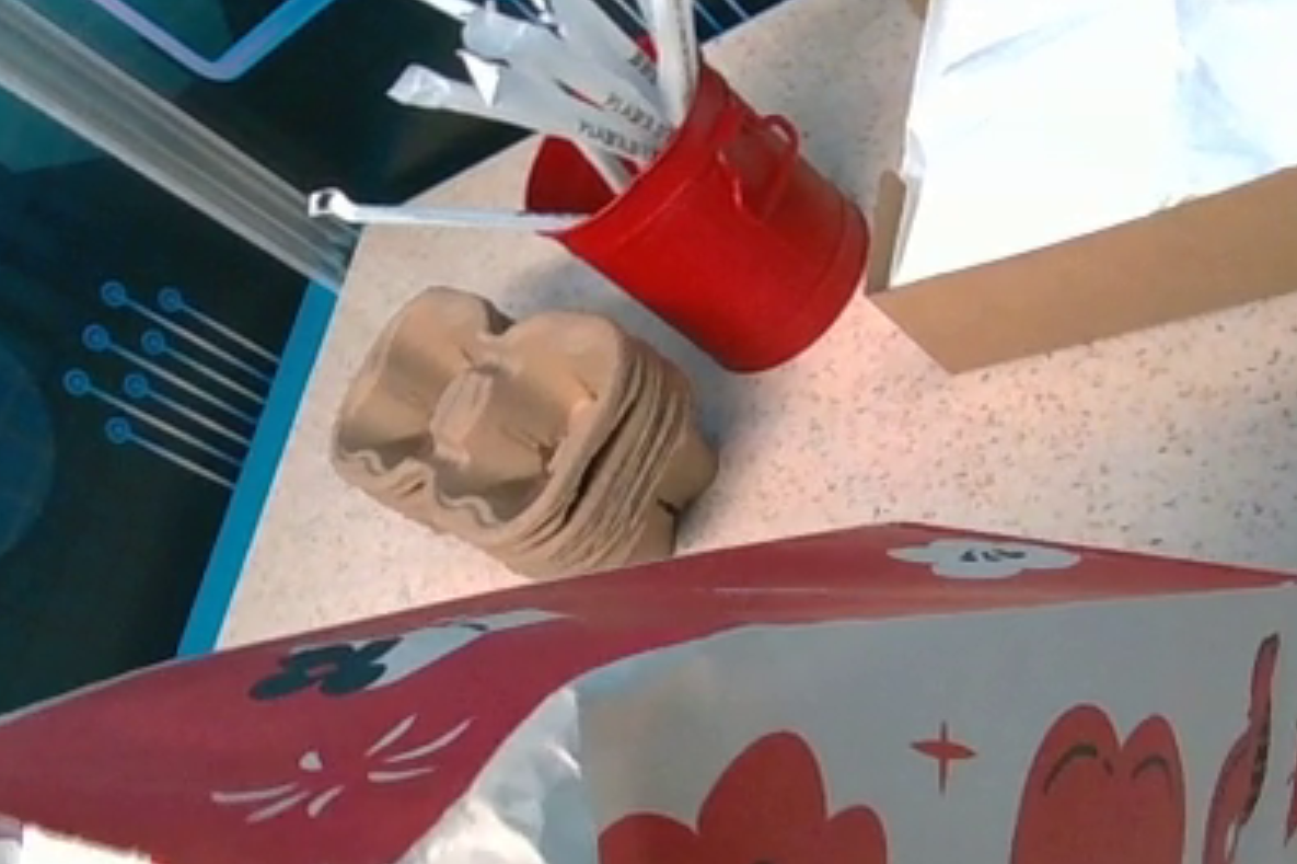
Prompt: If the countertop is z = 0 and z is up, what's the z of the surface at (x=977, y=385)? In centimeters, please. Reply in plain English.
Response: It's 0.0 centimetres up.

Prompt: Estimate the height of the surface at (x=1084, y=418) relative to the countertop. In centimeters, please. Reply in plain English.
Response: It's 0.0 centimetres up.

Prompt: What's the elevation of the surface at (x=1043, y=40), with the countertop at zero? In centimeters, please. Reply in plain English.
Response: Its height is 4.4 centimetres.

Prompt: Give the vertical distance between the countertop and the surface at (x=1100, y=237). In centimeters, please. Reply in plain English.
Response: Its height is 5.0 centimetres.

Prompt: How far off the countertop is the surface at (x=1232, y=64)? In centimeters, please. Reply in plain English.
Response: Its height is 4.5 centimetres.

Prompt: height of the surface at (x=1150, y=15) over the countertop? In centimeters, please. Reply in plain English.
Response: It's 4.6 centimetres up.

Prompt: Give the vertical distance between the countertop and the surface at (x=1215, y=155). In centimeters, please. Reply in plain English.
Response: It's 4.7 centimetres up.

